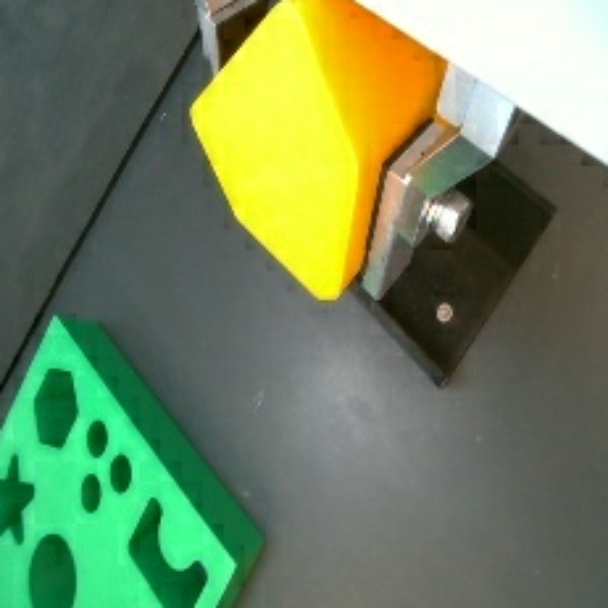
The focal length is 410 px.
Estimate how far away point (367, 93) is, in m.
0.10
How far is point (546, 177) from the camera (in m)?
0.28
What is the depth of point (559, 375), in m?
0.26
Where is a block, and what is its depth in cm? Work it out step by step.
Pixel: (298, 127)
Endpoints: (220, 74), (378, 177)
Apparent size = √((378 - 220)² + (177 - 74)²) = 189 px
Actual size ≈ 5.3 cm
Depth = focal length × actual size / apparent size = 410 × 5.3 / 189 = 11.5 cm
